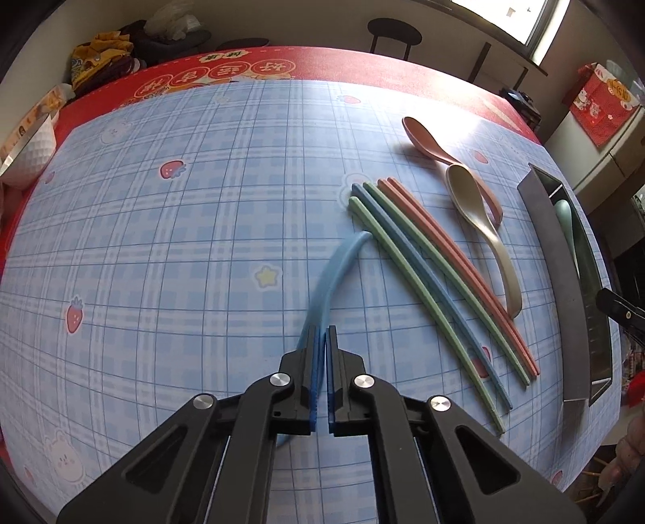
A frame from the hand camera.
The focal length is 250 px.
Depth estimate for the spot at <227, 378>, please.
It's 130mm away.

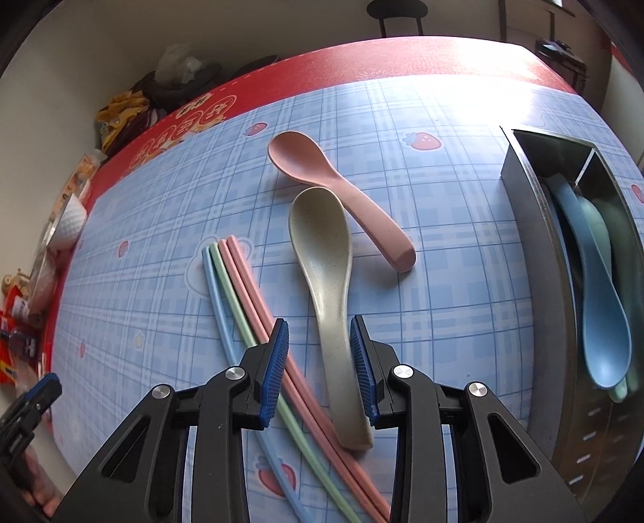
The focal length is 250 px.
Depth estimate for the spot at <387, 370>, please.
It's 78mm away.

